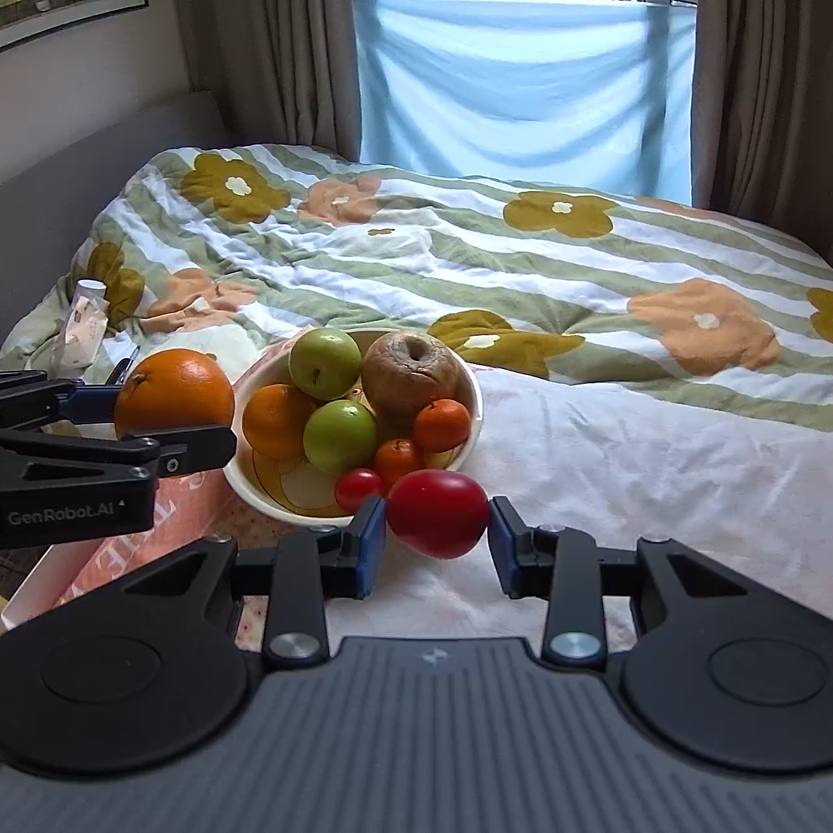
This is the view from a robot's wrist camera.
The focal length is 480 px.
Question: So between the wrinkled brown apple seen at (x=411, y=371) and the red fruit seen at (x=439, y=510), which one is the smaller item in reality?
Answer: The red fruit

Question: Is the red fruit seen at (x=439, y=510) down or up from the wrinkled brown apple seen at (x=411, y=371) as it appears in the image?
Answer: Down

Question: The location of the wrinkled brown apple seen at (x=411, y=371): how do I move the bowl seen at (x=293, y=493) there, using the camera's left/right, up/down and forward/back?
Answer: 86 mm right, 87 mm up and 1 mm forward

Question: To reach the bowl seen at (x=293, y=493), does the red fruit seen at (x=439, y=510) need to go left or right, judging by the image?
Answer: Left

